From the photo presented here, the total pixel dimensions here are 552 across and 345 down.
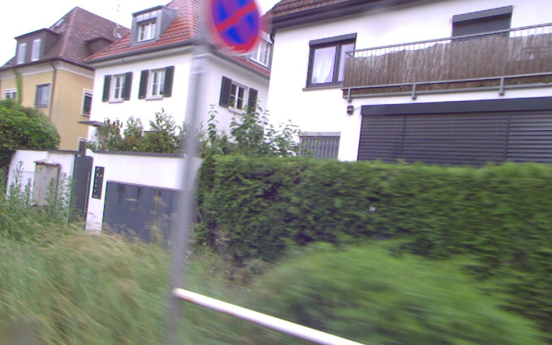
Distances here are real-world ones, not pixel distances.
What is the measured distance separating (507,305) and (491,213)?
37.0 inches

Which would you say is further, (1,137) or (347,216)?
(1,137)

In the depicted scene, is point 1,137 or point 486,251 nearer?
point 486,251

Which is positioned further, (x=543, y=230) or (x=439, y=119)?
(x=439, y=119)

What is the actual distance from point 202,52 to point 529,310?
4.17 meters

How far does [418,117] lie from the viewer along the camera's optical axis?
32.7 ft

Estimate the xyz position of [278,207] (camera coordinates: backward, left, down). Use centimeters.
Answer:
(-660, -4, 52)

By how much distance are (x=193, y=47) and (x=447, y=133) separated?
8.28m

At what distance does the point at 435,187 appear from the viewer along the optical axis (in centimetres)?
512

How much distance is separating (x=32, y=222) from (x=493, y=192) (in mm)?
4860

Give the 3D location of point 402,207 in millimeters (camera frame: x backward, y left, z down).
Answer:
(-5289, -1532, 420)

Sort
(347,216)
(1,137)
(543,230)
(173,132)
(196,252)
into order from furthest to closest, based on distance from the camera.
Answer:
(173,132) → (1,137) → (196,252) → (347,216) → (543,230)

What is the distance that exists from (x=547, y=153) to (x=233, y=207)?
5972 mm

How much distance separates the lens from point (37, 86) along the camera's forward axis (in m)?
28.6

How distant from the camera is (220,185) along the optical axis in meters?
7.30

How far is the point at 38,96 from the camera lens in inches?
1128

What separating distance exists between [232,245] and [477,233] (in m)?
3.89

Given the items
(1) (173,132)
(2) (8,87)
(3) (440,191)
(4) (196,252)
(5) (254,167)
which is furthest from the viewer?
(2) (8,87)

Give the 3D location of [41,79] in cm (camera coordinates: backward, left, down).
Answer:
(-2852, 1539, -584)

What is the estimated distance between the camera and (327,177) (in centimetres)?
598

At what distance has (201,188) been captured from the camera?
795cm

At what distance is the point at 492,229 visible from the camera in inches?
185

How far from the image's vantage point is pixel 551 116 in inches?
330
